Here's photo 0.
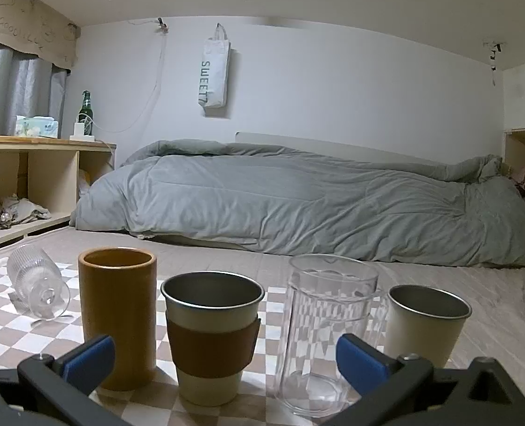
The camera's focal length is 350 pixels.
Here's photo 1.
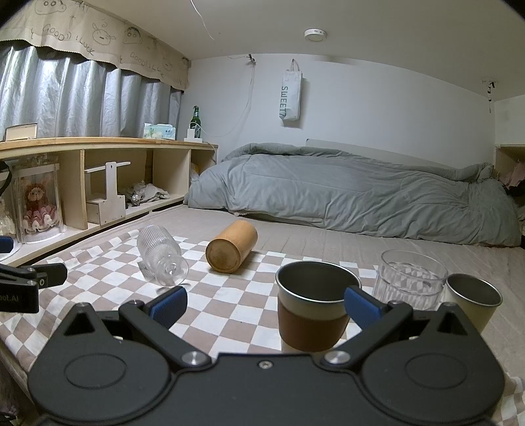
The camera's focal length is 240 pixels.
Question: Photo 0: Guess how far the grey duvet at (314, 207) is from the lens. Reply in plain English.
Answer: Seen from the camera, the grey duvet at (314, 207) lies at a depth of 48.1 inches.

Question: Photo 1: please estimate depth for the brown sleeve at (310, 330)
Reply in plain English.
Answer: The picture puts the brown sleeve at (310, 330) at a depth of 8.4 inches.

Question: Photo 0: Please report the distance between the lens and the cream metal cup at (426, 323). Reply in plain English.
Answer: Measured from the camera, the cream metal cup at (426, 323) is 10.3 inches away.

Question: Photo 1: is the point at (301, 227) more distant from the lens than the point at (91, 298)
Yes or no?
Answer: yes

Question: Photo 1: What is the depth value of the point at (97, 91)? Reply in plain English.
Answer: The point at (97, 91) is at a depth of 31.5 inches.

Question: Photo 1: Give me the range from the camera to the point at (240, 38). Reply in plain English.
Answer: The point at (240, 38) has a depth from the camera of 43.7 inches.

